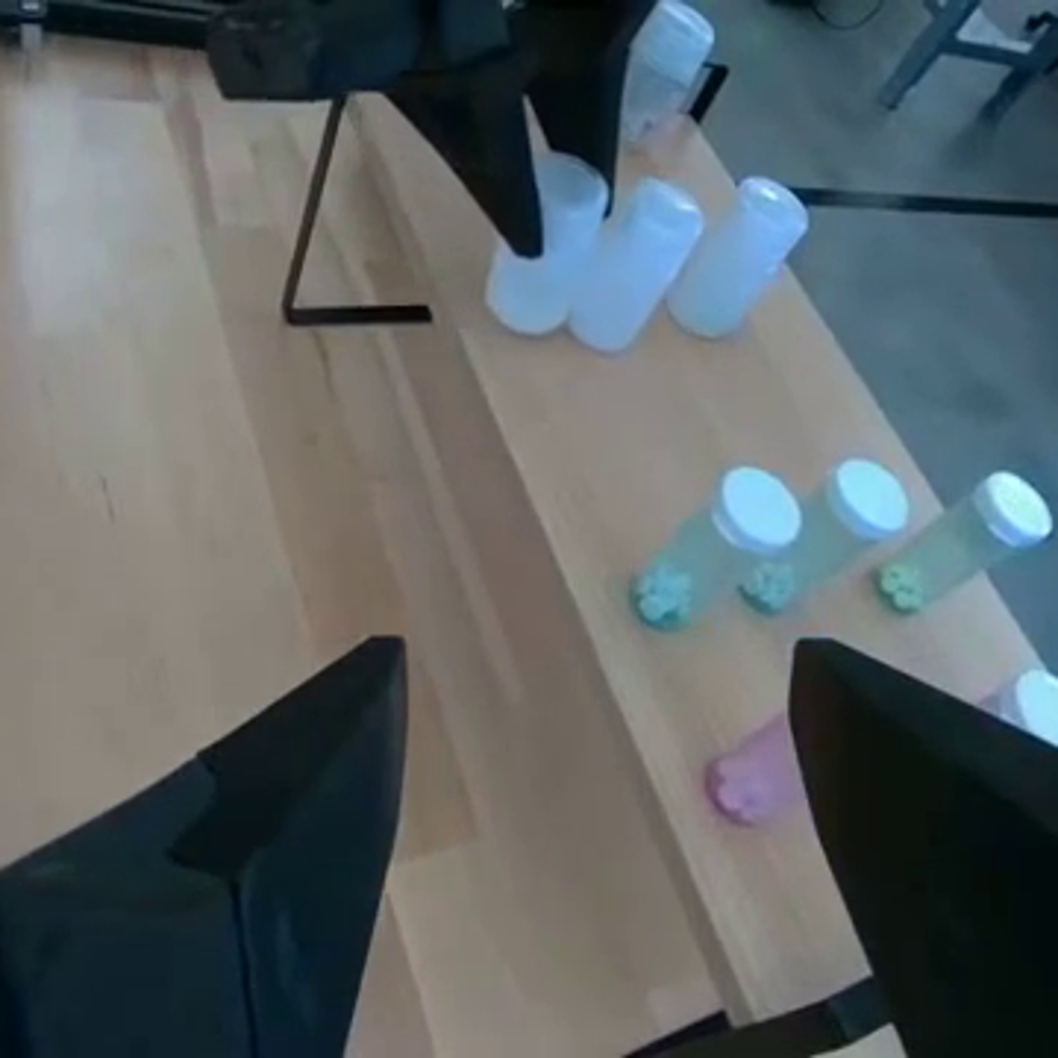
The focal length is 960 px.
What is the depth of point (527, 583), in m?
0.49
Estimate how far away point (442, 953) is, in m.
0.38
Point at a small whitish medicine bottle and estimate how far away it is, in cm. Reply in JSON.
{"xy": [747, 524], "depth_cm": 27.0}
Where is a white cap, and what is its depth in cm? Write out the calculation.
Pixel: (865, 489)
Edge pixels: (836, 468), (899, 530)
Size in pixels = sqrt((899 - 836)**2 + (530 - 468)**2) = 88 px
Physical size ~ 2.7 cm
Depth = focal length * physical size / size in pixels = 960 * 2.7 / 88 = 29.5 cm
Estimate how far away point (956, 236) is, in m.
2.74
